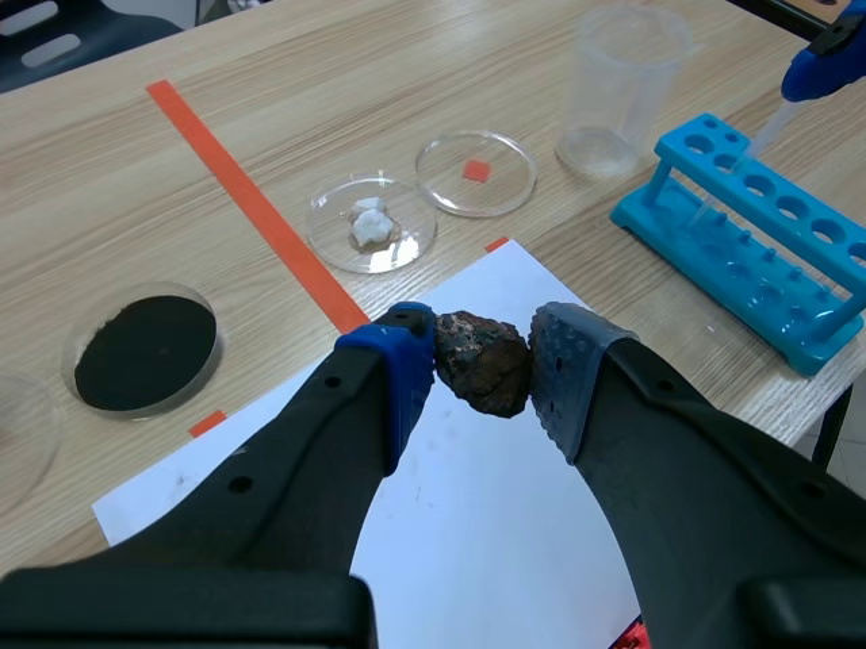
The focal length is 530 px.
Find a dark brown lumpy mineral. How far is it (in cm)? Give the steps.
Pixel: (486, 360)
Endpoints: (436, 364), (531, 364)
Size in the image = 531 − 436 = 95 px
Actual size ≈ 2.5 cm
Depth = focal length × actual size ÷ size in the image = 530 × 2.5 ÷ 95 = 13.9 cm
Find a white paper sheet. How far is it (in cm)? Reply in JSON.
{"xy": [487, 542], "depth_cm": 26.5}
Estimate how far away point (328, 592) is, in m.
0.050
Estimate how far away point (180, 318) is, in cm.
32.8
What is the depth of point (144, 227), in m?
0.373
